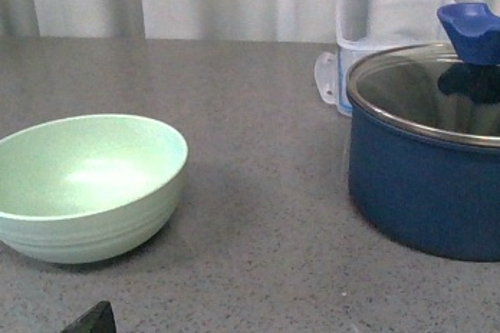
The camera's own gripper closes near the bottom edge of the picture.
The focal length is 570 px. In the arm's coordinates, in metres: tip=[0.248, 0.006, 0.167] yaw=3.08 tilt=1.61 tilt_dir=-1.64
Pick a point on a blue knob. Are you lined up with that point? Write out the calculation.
Blue knob: pixel (487, 30)
Spot straight below the gripper: below the picture
Offset right in the picture ≈ 0.107 m
Offset up in the picture ≈ 0.266 m
Picture right, in the arm's axes = (cos(yaw), sin(yaw)) = (cos(3.08), sin(3.08)) = (-0.998, 0.062)
Picture up, in the arm's axes = (-sin(yaw), cos(yaw)) = (-0.062, -0.998)
Move = offset right × picture right + offset up × picture up = 0.107 × (-0.998, 0.062) + 0.266 × (-0.062, -0.998) = (-0.123, -0.259) m
Goal = tip + move = (0.248, 0.006) + (-0.123, -0.259) = (0.125, -0.253) m
Distance to move = √((-0.123)² + (-0.259)²) = 0.287 m
Lined up (within 0.02 m)? 0.287 ≥ 0.02, so no
